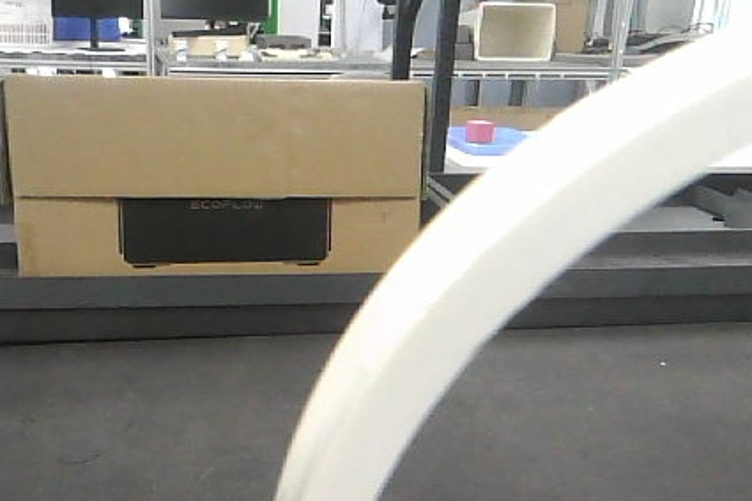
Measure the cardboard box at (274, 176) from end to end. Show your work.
Physical span ≈ 44.2 cm
Edges: (9, 176), (420, 176)
Apparent span = 420 − 9 = 411 px
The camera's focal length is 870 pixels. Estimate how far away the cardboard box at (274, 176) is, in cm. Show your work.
Distance = focal length × physical span ÷ apparent span = 870 × 44.2 ÷ 411 = 93.6 cm
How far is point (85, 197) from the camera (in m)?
0.93
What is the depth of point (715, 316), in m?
1.06
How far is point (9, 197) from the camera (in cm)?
99.6
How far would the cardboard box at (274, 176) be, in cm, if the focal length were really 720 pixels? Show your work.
Distance = focal length × physical span ÷ apparent span = 720 × 44.2 ÷ 411 = 77.4 cm
